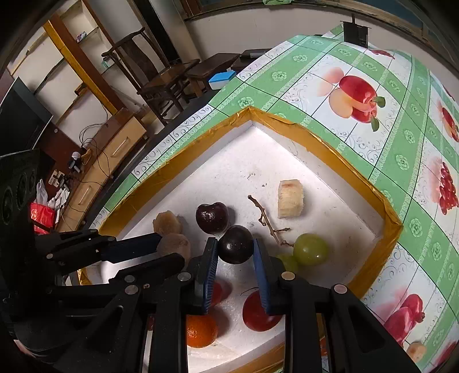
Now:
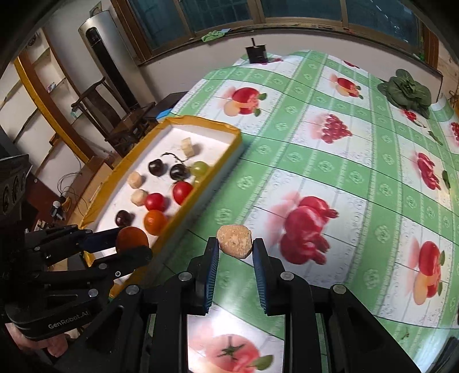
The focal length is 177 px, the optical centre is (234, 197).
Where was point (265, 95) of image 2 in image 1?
[384, 100]
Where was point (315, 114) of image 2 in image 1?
[431, 156]
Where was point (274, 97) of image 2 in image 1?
[393, 109]
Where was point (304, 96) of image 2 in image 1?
[420, 121]
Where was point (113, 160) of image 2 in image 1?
[144, 114]
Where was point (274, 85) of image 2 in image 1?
[391, 89]
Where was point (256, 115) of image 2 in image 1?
[373, 128]
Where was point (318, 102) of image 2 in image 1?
[431, 137]
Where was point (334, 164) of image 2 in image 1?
[442, 250]
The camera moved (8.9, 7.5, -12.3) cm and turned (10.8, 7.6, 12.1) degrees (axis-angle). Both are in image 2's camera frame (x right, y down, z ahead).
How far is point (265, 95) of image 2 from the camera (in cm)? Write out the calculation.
Match in image 1: (384, 100)
Lens distortion: too large to triangulate
Estimated depth ≈ 32.3 cm
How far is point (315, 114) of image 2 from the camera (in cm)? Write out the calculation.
Match in image 1: (431, 156)
Lens distortion: too large to triangulate
Estimated depth ≈ 29.4 cm
